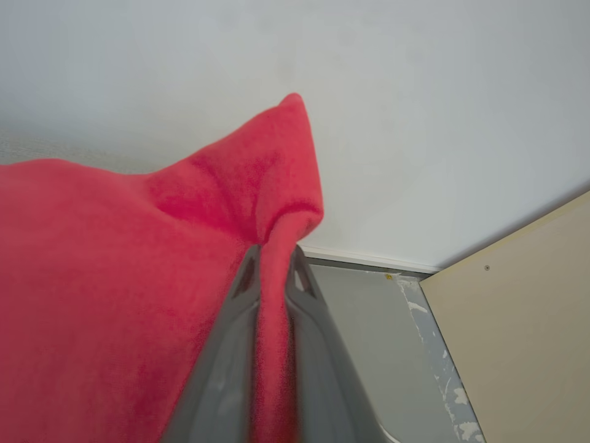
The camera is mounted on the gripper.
Tell me which of the beige panel @ (x=567, y=307) and the surface at (x=181, y=152) sits nearer to the lens.
A) the beige panel @ (x=567, y=307)
B) the surface at (x=181, y=152)
Answer:
B
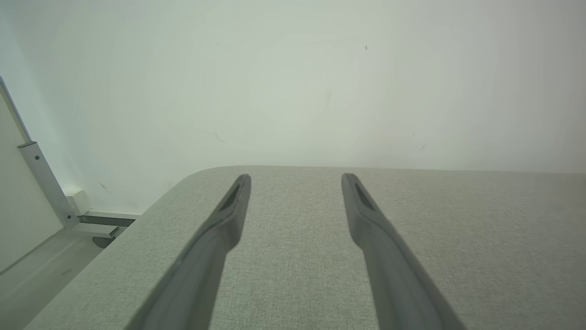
Tell me which of the surface at (x=158, y=242) and the surface at (x=334, y=155) sits nearer to the lens.
A) the surface at (x=158, y=242)
B) the surface at (x=334, y=155)
Answer:
A
